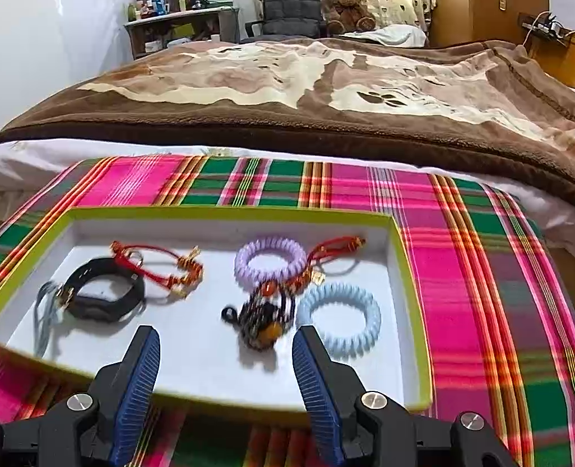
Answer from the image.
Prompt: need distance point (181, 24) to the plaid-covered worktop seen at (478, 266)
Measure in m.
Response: 2.611

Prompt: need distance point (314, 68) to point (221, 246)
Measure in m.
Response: 1.007

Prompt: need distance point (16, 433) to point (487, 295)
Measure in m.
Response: 0.282

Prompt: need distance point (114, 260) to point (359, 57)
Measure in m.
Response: 1.448

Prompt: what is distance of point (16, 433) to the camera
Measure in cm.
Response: 5.3

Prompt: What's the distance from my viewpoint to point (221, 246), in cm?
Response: 26.9

